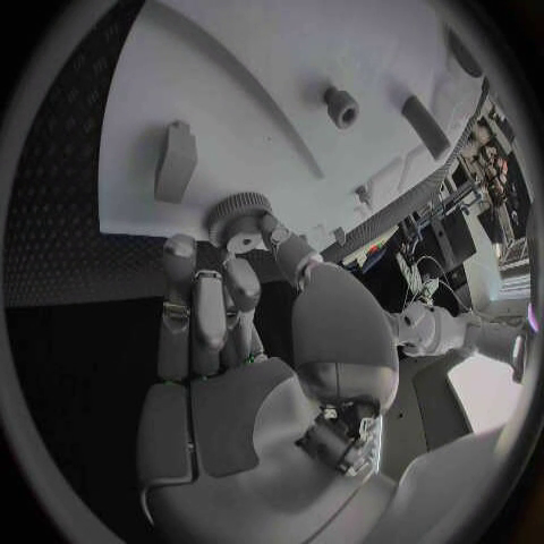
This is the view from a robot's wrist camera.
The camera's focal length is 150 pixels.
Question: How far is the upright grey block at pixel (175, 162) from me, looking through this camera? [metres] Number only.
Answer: 0.044

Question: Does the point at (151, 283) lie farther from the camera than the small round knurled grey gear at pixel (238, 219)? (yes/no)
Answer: yes

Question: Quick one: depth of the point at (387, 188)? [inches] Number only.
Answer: 6.9

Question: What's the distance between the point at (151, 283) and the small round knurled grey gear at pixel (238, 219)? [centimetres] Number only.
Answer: 14.6

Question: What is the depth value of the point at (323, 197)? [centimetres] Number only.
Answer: 15.8

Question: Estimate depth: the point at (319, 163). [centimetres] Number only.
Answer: 9.6

